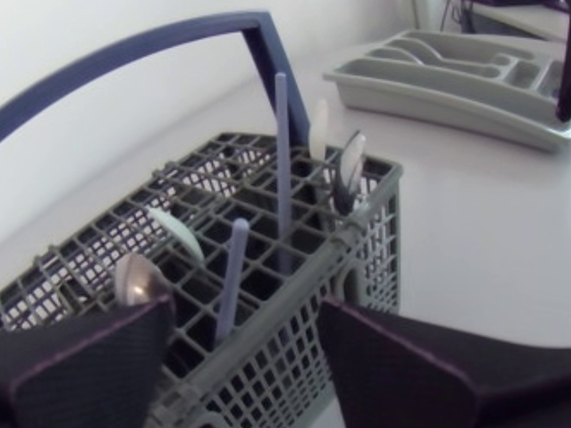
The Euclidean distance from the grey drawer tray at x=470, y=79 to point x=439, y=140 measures 11.3 cm.
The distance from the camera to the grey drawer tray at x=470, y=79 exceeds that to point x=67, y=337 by 40.3 cm.
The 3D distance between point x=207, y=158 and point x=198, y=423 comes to 17.4 cm.
